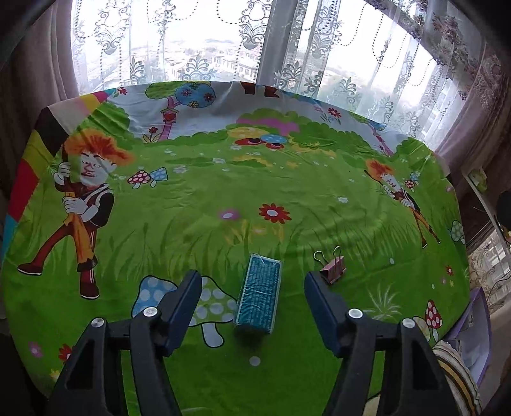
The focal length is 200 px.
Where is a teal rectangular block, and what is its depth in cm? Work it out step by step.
Pixel: (259, 294)
Edges: (241, 290), (278, 298)
Apparent span = √((278 − 241)² + (298 − 290)²) = 38 px
Actual span ≈ 3.2 cm
Distance from the camera = focal length × actual span ÷ apparent span = 200 × 3.2 ÷ 38 = 16.8 cm
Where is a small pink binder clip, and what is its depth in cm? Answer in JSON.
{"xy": [334, 269], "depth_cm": 20.0}
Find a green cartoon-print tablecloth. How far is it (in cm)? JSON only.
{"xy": [287, 192], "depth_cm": 28.1}
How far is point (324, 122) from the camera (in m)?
0.45
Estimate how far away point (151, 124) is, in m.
0.33
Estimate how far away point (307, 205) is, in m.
0.27
